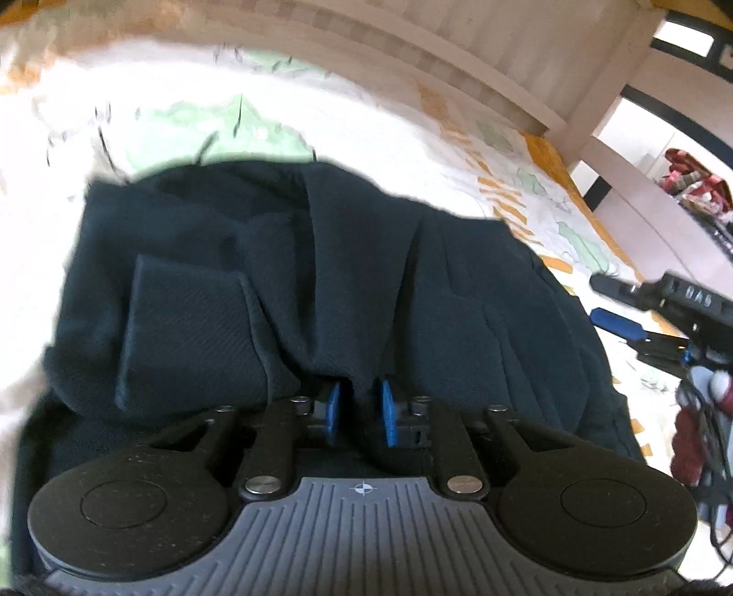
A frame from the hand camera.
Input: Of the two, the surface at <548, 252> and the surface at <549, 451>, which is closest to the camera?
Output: The surface at <549, 451>.
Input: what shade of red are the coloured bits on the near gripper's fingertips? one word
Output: Blue
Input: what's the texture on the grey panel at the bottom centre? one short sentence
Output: It has parallel raised ridges running along it.
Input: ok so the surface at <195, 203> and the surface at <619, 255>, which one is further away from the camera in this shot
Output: The surface at <619, 255>.
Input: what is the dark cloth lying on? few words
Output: a bed with a patterned sheet
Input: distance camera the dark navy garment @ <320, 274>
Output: 16.1 cm.
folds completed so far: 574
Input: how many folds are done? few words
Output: 574 folds
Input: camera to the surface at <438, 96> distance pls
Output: 87.3 cm.
